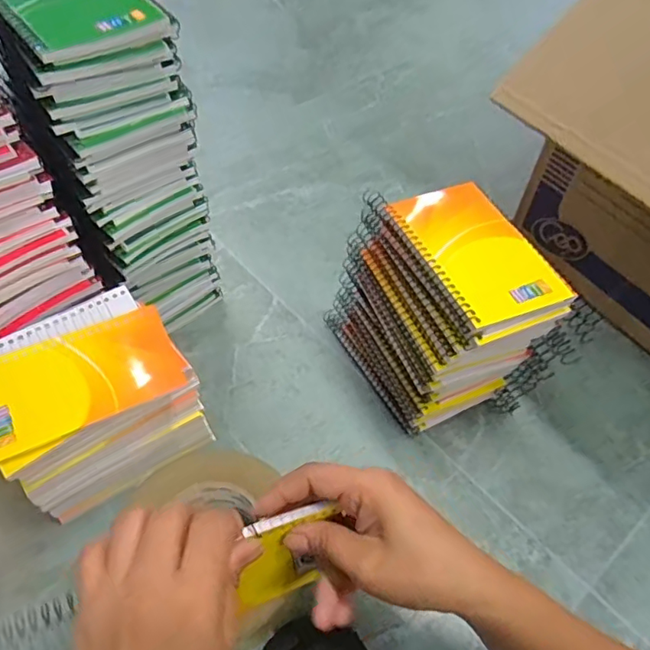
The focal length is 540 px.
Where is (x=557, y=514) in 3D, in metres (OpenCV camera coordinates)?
(0.190, 0.154, 0.443)

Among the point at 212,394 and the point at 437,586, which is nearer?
the point at 437,586

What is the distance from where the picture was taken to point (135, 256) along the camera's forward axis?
1.469 ft

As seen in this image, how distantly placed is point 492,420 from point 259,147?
47.8cm

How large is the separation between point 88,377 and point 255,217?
13.17 inches

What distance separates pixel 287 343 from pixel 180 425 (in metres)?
0.149

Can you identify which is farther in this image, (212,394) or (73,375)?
(212,394)

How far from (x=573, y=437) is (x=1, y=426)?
454mm

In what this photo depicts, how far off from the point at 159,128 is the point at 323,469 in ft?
0.868

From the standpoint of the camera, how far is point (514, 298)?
1.186 ft

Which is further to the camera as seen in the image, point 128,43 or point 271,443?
point 271,443

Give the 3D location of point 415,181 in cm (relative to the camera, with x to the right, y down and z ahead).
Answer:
(11.6, -18.3, 69.4)

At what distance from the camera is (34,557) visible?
40.4cm

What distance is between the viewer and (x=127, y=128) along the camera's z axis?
0.376 m

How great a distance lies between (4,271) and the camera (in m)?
0.375

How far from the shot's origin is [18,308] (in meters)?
0.403

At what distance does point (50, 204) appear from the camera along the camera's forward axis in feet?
1.226

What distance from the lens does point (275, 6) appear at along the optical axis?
1.036 meters

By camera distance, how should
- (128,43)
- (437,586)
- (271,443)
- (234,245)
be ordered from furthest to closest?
(234,245), (271,443), (128,43), (437,586)

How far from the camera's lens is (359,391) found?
0.500 metres

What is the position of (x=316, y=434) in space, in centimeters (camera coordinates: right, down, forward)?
(-0.8, 9.6, 47.7)

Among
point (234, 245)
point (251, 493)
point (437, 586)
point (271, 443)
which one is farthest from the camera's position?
point (234, 245)

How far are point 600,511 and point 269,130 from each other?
0.616 metres
